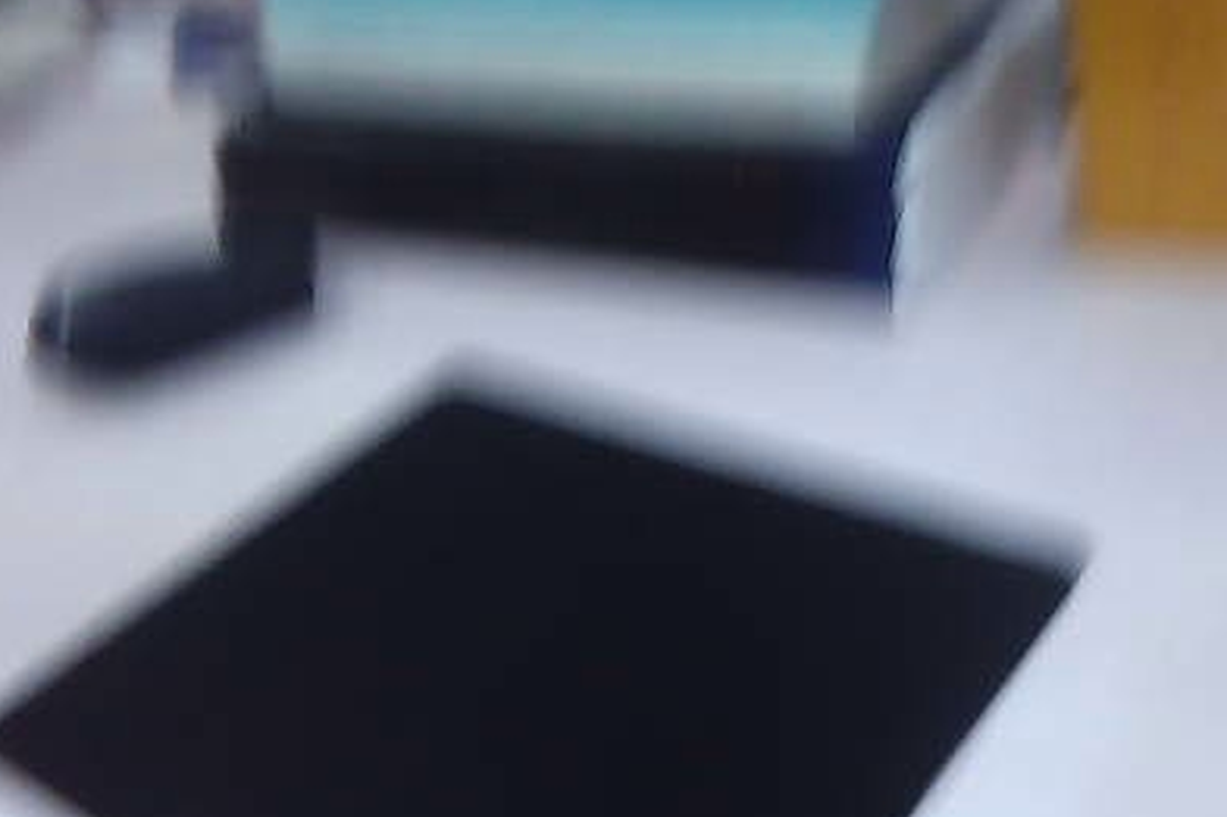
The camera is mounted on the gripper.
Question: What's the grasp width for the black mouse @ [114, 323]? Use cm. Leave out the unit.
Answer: 3.9

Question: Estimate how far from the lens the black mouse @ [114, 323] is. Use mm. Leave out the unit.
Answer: 474

